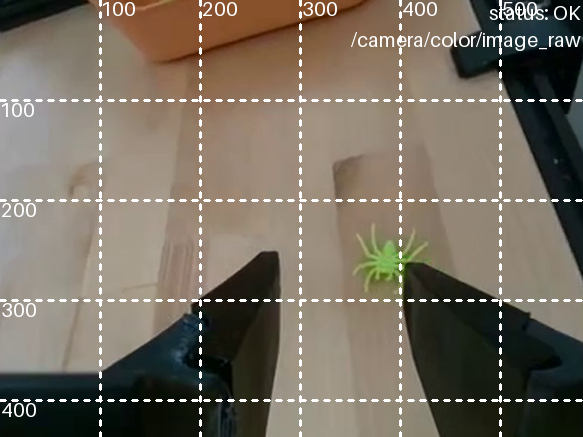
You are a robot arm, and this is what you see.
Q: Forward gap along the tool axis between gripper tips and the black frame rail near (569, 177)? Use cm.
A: Measured along the approach axis, the fingertips are short of the black frame rail near (569, 177) by 10.6 centimeters.
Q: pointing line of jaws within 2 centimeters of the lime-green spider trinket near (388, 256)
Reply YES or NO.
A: NO
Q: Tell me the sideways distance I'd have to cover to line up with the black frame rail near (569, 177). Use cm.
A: With respect to the gripper tips, the lateral displacement of the black frame rail near (569, 177) is 11.0 centimeters to the right.
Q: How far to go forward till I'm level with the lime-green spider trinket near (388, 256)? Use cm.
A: The forward distance from the fingertips along the gripper's pointing direction to the lime-green spider trinket near (388, 256) is 9.2 centimeters.
